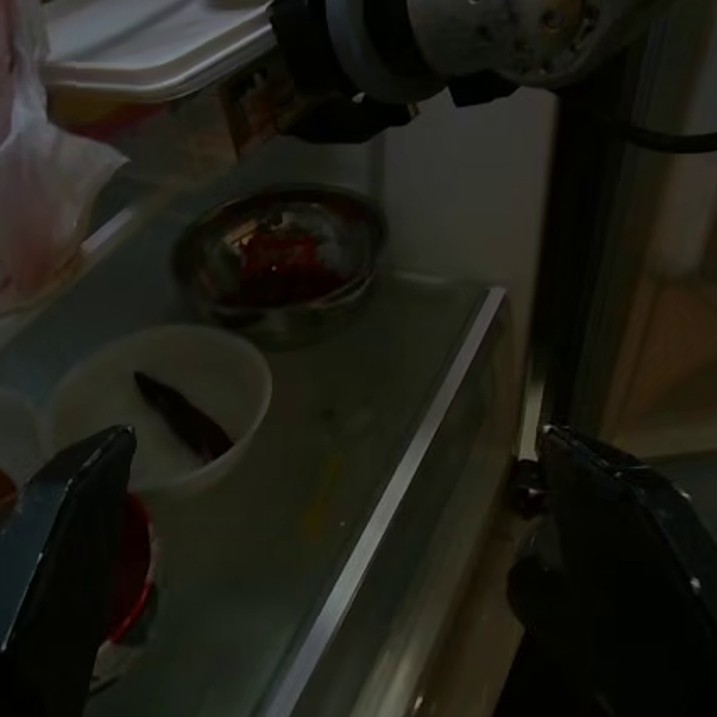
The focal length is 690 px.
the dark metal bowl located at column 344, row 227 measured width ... 16.5 centimetres
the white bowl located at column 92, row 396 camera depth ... 50.9 centimetres
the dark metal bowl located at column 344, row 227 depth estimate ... 58.5 centimetres
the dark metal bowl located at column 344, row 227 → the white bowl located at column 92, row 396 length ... 24.9 centimetres
